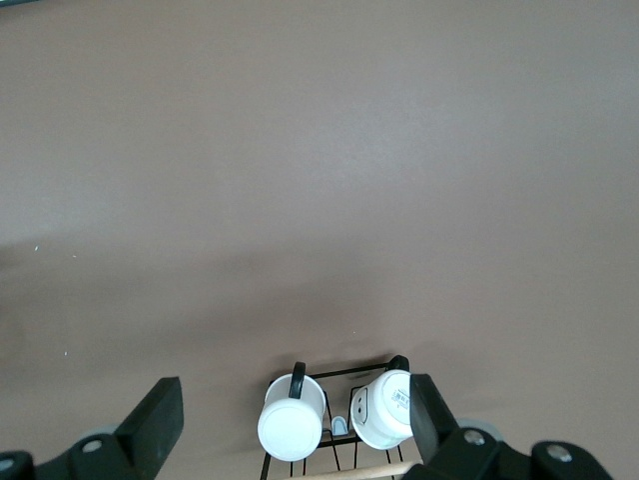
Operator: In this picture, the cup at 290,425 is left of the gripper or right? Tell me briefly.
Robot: Left, judging by the image.
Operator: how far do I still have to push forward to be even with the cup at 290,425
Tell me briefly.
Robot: 333 millimetres forward.
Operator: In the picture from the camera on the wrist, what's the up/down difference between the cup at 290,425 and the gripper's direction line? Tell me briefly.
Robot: Target offset 229 millimetres down.
